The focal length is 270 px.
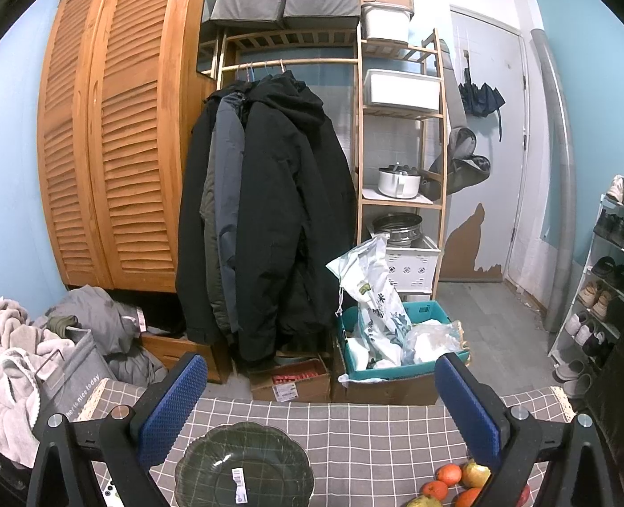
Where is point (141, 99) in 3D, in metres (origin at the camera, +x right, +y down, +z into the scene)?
(-0.491, -0.456, 0.583)

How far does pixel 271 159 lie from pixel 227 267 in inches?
11.31

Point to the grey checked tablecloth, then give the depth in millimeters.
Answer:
(365, 437), 420 millimeters

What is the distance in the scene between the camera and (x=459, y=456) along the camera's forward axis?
1.176 ft

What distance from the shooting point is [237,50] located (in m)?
0.869

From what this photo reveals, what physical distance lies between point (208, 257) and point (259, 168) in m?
0.257

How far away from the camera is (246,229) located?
2.078 feet

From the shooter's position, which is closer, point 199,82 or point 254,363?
point 199,82

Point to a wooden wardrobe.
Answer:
(112, 152)

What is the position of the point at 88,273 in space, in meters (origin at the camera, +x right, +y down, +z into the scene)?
(-0.878, 0.055, 0.805)

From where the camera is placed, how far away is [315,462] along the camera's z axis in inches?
14.73

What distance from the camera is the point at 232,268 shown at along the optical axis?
2.196 ft

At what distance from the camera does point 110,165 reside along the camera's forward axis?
658 mm

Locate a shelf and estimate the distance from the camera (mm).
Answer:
[403, 152], 1052 mm

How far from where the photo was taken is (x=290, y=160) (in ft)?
2.161

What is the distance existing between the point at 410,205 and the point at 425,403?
644mm

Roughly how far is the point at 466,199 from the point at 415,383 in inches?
54.07

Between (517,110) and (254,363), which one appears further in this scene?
(517,110)

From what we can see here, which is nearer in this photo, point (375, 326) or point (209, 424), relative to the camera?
point (209, 424)

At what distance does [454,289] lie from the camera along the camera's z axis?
5.527ft
